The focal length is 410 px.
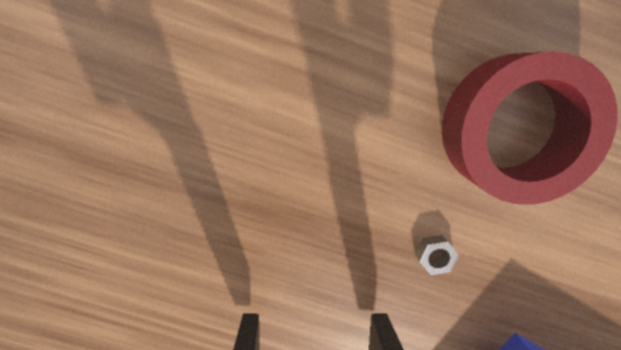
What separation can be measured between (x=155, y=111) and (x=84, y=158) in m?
0.033

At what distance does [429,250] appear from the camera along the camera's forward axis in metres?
0.154

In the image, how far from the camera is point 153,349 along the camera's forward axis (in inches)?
6.72

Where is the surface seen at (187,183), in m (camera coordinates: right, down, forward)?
(-0.046, 0.003, 0.152)

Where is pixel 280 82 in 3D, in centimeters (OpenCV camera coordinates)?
(-1.0, -3.2, 14.4)

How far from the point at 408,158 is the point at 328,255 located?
0.159ft

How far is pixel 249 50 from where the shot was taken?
0.461 feet

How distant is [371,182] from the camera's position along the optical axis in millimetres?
154

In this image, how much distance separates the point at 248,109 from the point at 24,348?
0.142 metres

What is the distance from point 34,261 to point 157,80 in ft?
0.292

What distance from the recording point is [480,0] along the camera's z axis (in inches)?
5.46

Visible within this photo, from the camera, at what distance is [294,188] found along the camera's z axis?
0.154m

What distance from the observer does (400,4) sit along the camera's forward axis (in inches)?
5.44

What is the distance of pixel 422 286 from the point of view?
0.543ft
